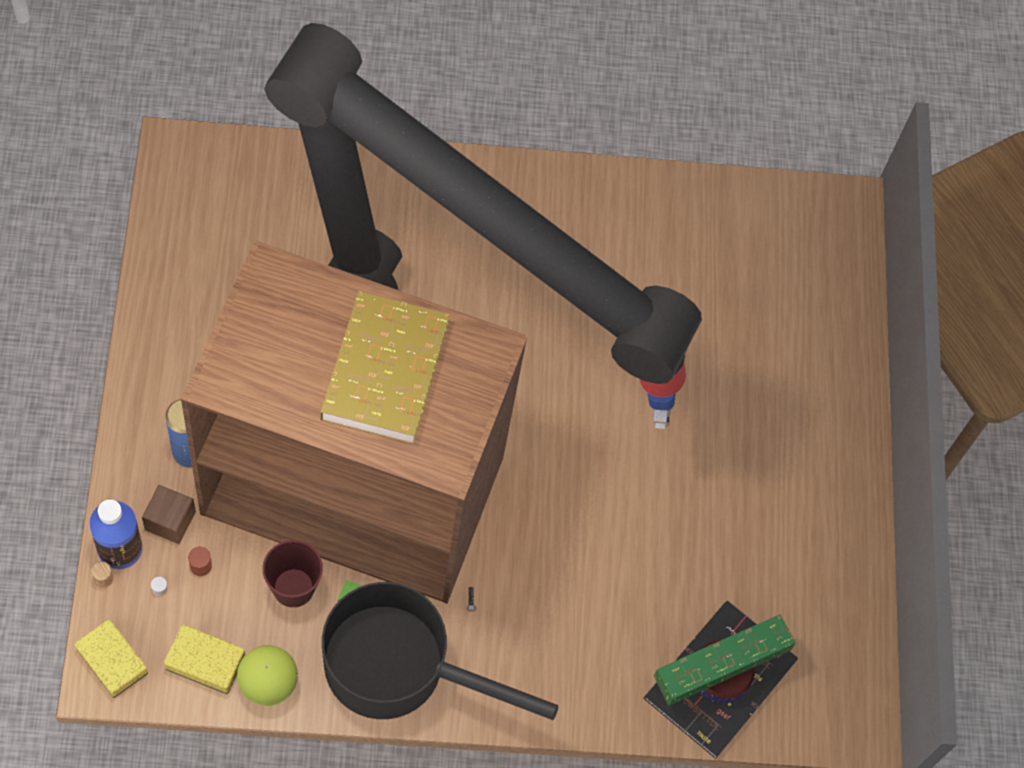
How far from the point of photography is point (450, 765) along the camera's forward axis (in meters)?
3.53

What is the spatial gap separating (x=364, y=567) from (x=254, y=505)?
18.3cm

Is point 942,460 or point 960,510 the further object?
point 960,510

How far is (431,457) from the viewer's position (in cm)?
254.9

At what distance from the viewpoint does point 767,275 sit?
3.16 meters

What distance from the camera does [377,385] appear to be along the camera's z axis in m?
2.56

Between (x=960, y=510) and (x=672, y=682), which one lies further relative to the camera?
(x=960, y=510)

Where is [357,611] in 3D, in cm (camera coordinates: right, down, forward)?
(-21.7, 31.9, 287.4)

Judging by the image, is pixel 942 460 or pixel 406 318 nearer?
pixel 406 318

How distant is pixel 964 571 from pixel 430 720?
1329 mm

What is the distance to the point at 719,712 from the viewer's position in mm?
2851

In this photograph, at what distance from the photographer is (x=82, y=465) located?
145.89 inches

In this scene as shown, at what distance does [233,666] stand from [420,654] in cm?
26.0

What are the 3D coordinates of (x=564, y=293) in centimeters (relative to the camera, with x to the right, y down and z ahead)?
(6.8, -11.7, 263.9)

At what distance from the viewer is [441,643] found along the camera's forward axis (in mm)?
2823

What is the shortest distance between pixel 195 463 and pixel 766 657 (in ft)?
2.71

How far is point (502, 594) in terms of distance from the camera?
2.91 meters
